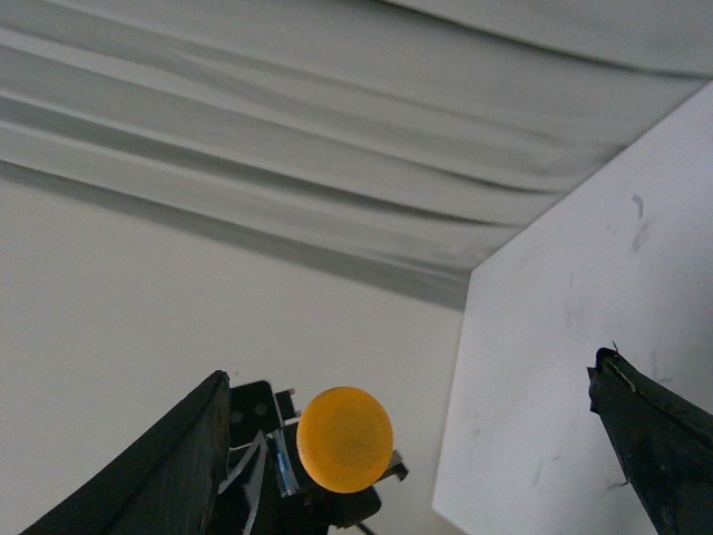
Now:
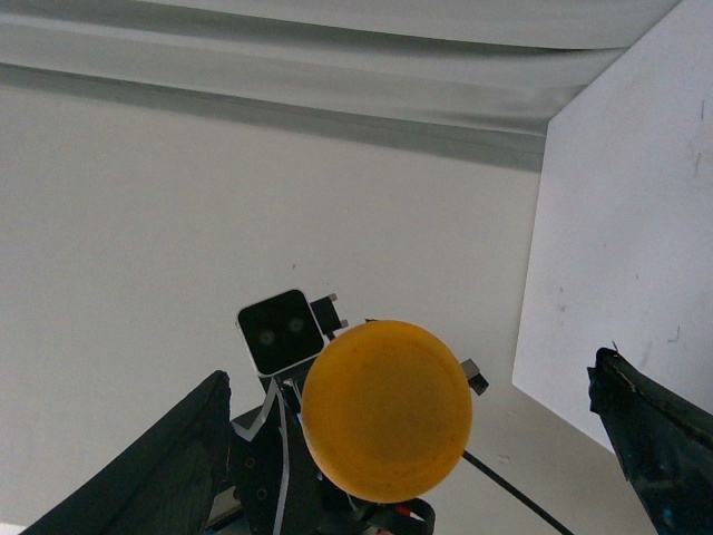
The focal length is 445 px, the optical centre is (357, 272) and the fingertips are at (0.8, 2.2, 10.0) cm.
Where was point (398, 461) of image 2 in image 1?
[350, 466]
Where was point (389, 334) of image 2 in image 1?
[351, 394]
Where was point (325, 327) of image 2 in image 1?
[284, 414]
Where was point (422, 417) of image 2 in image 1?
[365, 442]
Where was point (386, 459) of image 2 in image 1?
[343, 464]
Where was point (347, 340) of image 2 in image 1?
[325, 394]
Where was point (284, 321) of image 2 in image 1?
[251, 405]
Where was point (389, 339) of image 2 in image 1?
[351, 396]
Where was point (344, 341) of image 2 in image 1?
[324, 395]
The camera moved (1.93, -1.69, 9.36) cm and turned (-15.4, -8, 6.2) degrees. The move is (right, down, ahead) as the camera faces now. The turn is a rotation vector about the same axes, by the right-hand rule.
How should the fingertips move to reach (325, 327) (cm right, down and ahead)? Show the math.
Match in image 1: (284, 414)
Lens distortion: small
Corrected for the turn = (284, 414) rotated by (15.4, 8, -6.2) degrees = (357, 292)
Parallax in y = 292 - 327 = -35 px
Pixels from centre = 292 - 272 = 20 px
Depth = (focal length × move down - pixels from centre × move ahead) / parallax = (445 × (-1.69) - 20 × 9.36) / (-35) = (-752.05 - 187.2) / (-35) = -939.25 / (-35) = 26.8 cm
Right of the camera = (x - centre x) × depth / focal length = (325 - 357) × 26.8 / 445 = -1.9 cm
Down from the camera = (y - centre y) × depth / focal length = (327 - 272) × 26.8 / 445 = 3.3 cm
From the fingertips = (right, down, depth) - fingertips = (-1.9, 3.3, 26.8) - (0.8, 2.2, 10.0) = (-2.7, 1.1, 16.8) cm
If I closed now, would that point be between the fingertips? no
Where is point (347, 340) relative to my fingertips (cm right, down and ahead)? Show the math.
Match in image 1: (325, 394)
Lens distortion: small
Corrected for the turn = (325, 394) rotated by (15.4, 8, -6.2) degrees = (394, 271)
Parallax in y = 271 - 340 = -69 px
Pixels from centre = 271 - 272 = -1 px
Depth = (focal length × move down - pixels from centre × move ahead) / parallax = (445 × (-1.69) - (-1) × 9.36) / (-69) = (-752.05 - (-9.36)) / (-69) = -742.69 / (-69) = 10.8 cm
Right of the camera = (x - centre x) × depth / focal length = (347 - 357) × 10.8 / 445 = -0.2 cm
Down from the camera = (y - centre y) × depth / focal length = (340 - 272) × 10.8 / 445 = 1.7 cm
From the fingertips = (right, down, depth) - fingertips = (-0.2, 1.7, 10.8) - (0.8, 2.2, 10.0) = (-1.0, -0.5, 0.8) cm
If I closed now, would that point be between the fingertips? maybe
